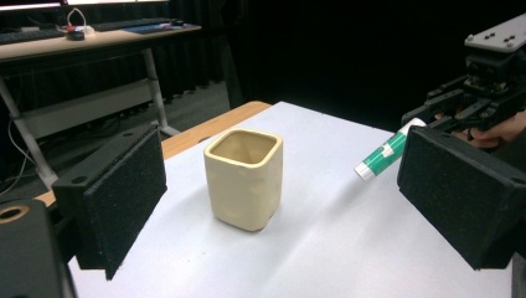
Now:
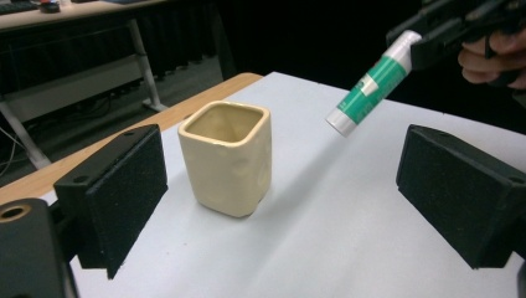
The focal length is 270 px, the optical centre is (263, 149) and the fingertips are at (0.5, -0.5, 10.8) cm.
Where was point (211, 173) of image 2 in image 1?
[230, 190]
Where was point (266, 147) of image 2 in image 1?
[278, 169]
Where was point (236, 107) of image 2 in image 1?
[252, 134]
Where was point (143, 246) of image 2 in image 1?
[166, 254]
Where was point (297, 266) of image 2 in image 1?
[303, 274]
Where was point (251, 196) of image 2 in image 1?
[263, 212]
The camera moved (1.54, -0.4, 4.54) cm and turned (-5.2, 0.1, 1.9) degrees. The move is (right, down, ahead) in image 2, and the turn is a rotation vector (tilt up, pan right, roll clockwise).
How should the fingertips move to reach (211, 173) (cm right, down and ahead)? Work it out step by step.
In image 1: (230, 190)
Lens distortion: small
Without the rotation = (230, 190) rotated by (5.2, -0.1, -1.9) degrees = (231, 166)
Disparity in x = 231 - 211 = 20 px
Pixels from centre = 231 - 263 = -32 px
Depth = (focal length · move right - pixels from centre · move ahead) / disparity = (270 · 1.54 - (-32) · 4.54) / 20 = (415.8 - (-145.28)) / 20 = 561.08 / 20 = 28.1 cm
Right of the camera = (x - centre x) · depth / focal length = (211 - 263) · 28.1 / 270 = -5.4 cm
Down from the camera = (y - centre y) · depth / focal length = (173 - 149) · 28.1 / 270 = 2.5 cm
Offset = (right, down, depth) - fingertips = (-5.4, 2.5, 28.1) - (0.5, -0.5, 10.8) = (-5.9, 3.0, 17.3) cm
Between the fingers? no
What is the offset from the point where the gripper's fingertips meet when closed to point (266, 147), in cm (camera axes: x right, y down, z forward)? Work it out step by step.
In image 1: (278, 169)
Lens distortion: small
Without the rotation = (278, 169) rotated by (5.2, -0.1, -1.9) degrees = (278, 144)
Disparity in x = 278 - 266 = 12 px
Pixels from centre = 278 - 263 = 15 px
Depth = (focal length · move right - pixels from centre · move ahead) / disparity = (270 · 1.54 - 15 · 4.54) / 12 = (415.8 - 68.1) / 12 = 347.7 / 12 = 29.0 cm
Right of the camera = (x - centre x) · depth / focal length = (266 - 263) · 29.0 / 270 = 0.3 cm
Down from the camera = (y - centre y) · depth / focal length = (147 - 149) · 29.0 / 270 = -0.2 cm
Offset = (right, down, depth) - fingertips = (0.3, -0.2, 29.0) - (0.5, -0.5, 10.8) = (-0.2, 0.3, 18.2) cm
Between the fingers? no
